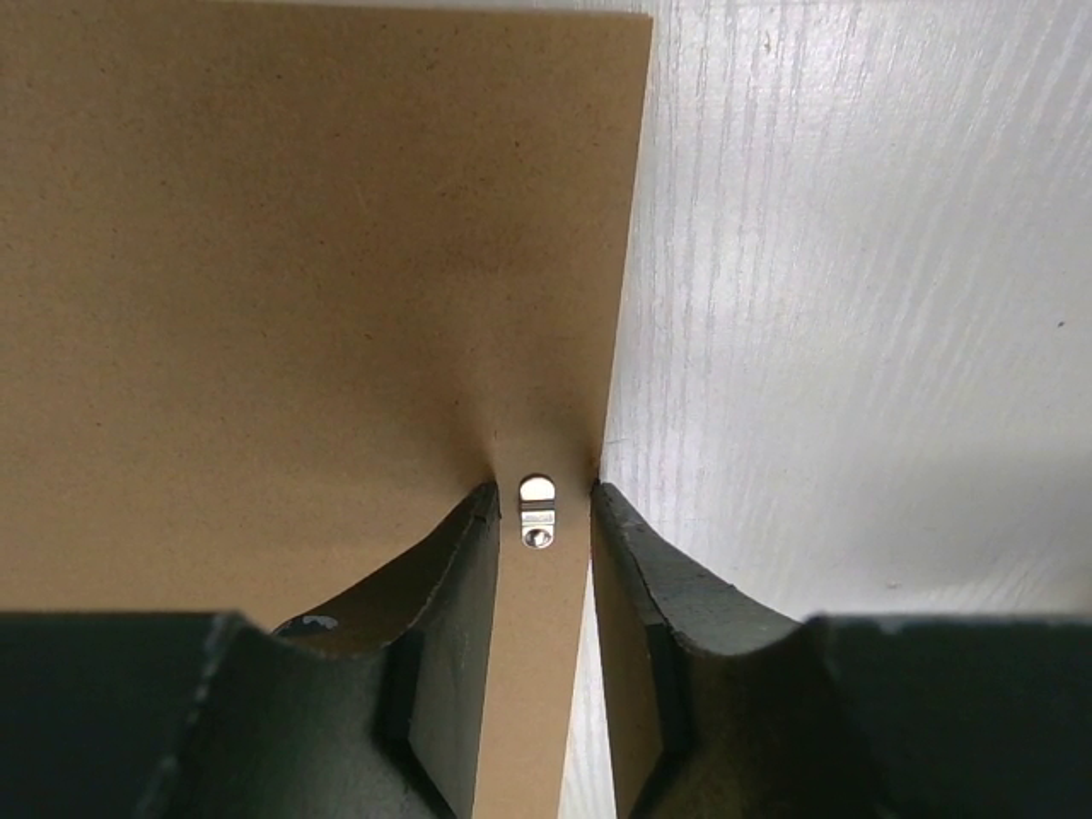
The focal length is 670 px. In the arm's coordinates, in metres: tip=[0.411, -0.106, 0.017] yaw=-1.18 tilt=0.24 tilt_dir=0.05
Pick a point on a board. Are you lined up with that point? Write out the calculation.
Board: at (307, 222)
Where the gripper would land: (538, 490)
Offset right in the picture ≈ -0.038 m
Offset up in the picture ≈ 0.063 m
Picture right, in the arm's axes = (cos(yaw), sin(yaw)) = (cos(-1.18), sin(-1.18)) = (0.381, -0.925)
Picture up, in the arm's axes = (-sin(yaw), cos(yaw)) = (0.925, 0.381)
Move = offset right × picture right + offset up × picture up = -0.038 × (0.381, -0.925) + 0.063 × (0.925, 0.381) = (0.044, 0.059) m
Goal = tip + move = (0.411, -0.106) + (0.044, 0.059) = (0.455, -0.047) m
Distance to move = √(0.044² + 0.059²) = 0.074 m
Lined up (within 0.02 m)? 0.074 ≥ 0.02, so no
